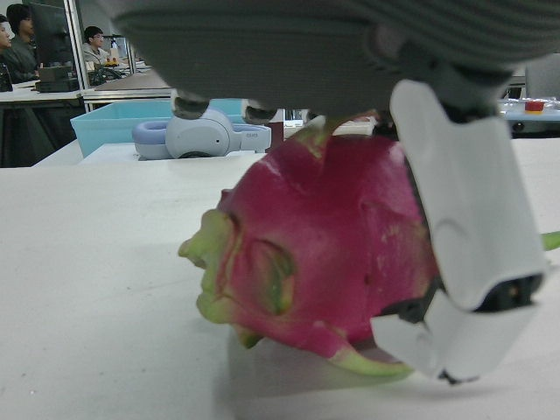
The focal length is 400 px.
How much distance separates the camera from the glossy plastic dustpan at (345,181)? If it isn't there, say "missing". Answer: missing
what depth is the dragon fruit at (324,254) at
If it isn't there, say "missing". Answer: ~6 inches
